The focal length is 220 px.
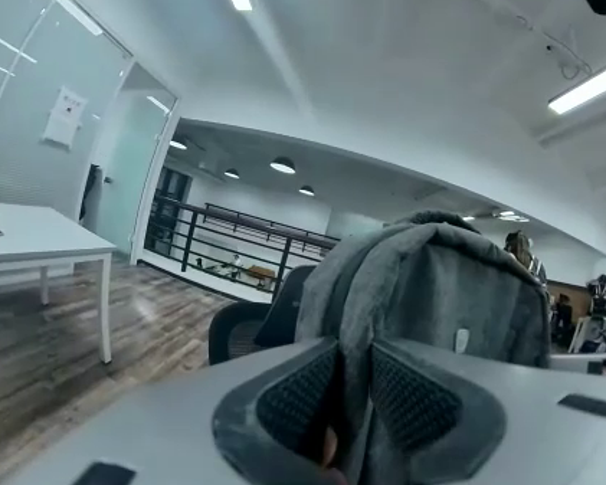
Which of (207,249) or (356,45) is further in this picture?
(207,249)

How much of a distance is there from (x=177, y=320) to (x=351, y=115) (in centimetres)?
299.9

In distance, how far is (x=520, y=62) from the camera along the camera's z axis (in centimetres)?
121.3

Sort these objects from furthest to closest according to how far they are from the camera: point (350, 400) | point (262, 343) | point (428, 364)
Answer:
point (262, 343)
point (350, 400)
point (428, 364)

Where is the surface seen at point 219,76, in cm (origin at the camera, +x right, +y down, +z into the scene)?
(-134.3, -238.6, 270.0)

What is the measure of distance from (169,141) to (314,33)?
250.5 cm

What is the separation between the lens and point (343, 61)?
228.7 cm

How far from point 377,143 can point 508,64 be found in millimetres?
2004

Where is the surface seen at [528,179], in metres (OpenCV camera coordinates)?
(3.313, -0.927, 2.053)

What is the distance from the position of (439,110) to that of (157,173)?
4.03 metres

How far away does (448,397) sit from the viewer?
0.06m

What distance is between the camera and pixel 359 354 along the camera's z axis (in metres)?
0.10

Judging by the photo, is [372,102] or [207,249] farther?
[207,249]

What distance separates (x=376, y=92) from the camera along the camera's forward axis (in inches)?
91.53

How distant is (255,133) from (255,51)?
125.9 cm

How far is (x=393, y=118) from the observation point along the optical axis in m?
2.35

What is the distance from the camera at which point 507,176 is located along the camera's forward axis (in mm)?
2133

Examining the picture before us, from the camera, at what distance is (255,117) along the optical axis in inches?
106.76

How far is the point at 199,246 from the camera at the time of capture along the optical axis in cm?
315.6

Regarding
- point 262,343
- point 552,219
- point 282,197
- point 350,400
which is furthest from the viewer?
point 282,197

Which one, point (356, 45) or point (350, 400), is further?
point (356, 45)

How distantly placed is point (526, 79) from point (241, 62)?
3.91 meters

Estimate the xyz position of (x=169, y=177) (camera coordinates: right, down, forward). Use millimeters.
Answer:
(-3398, -1546, 5074)
